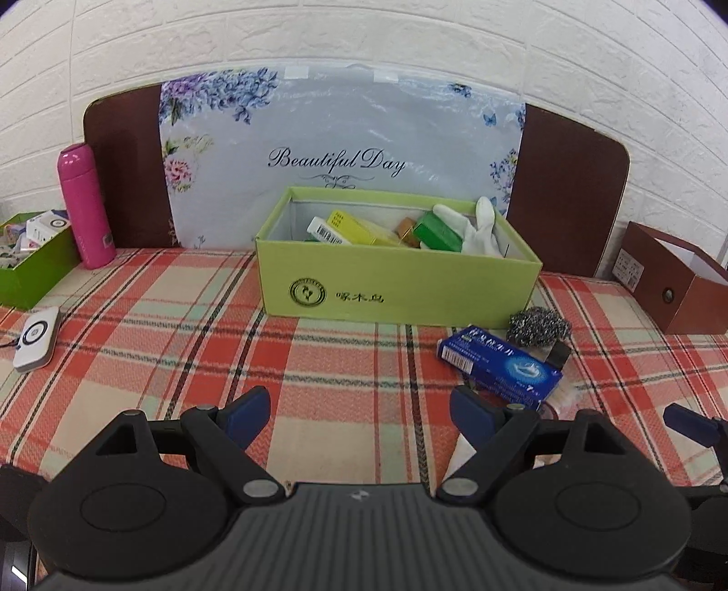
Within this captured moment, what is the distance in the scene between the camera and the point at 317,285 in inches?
12.60

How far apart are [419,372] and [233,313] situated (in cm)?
20.0

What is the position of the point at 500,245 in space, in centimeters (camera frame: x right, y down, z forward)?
(17.7, -7.7, 39.2)

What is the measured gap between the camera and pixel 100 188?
0.378 meters

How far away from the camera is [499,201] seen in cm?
42.3

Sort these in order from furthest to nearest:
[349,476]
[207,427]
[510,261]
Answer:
[510,261], [349,476], [207,427]

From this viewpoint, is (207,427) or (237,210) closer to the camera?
(207,427)

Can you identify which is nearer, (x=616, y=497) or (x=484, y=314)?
(x=616, y=497)

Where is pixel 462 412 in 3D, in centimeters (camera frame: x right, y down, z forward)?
(4.2, 4.2, 12.7)

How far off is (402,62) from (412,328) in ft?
1.080

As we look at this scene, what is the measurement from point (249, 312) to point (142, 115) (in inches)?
13.00

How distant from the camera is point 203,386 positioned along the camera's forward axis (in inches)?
10.50

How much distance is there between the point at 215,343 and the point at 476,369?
0.798 ft

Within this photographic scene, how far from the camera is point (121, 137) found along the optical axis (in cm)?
35.8

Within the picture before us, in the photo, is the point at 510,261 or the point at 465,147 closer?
the point at 510,261

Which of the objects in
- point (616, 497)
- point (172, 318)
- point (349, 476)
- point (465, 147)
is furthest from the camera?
point (465, 147)

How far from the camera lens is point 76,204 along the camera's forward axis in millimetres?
347

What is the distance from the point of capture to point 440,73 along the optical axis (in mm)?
347

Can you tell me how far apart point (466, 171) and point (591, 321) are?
0.859 feet

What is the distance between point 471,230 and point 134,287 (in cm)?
43.9

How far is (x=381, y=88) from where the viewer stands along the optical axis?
34.3 cm

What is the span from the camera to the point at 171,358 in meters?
0.286

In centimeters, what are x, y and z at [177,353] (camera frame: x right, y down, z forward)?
(-17.6, 4.4, 29.2)
